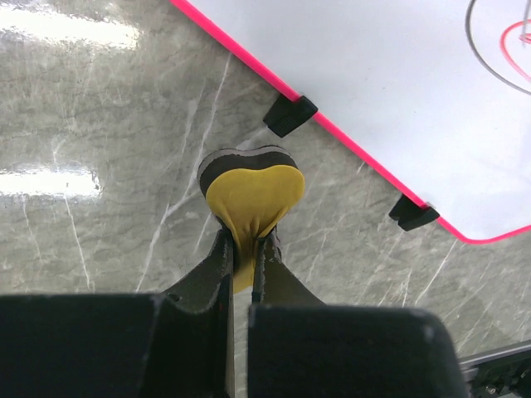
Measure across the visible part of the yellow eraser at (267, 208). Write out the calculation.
Physical span ≈ 3.1 cm
Edge pixels: (222, 223), (302, 197)
Span in pixels = sqrt((302 - 222)^2 + (223 - 197)^2) = 84 px
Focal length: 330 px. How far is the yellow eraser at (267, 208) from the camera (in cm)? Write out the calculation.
Distance = focal length * physical span / span in pixels = 330 * 3.1 / 84 = 12.2 cm
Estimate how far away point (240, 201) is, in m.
0.12
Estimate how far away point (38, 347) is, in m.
0.03
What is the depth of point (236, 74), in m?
0.20
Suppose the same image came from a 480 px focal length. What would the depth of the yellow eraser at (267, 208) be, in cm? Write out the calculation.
Distance = focal length * physical span / span in pixels = 480 * 3.1 / 84 = 17.7 cm
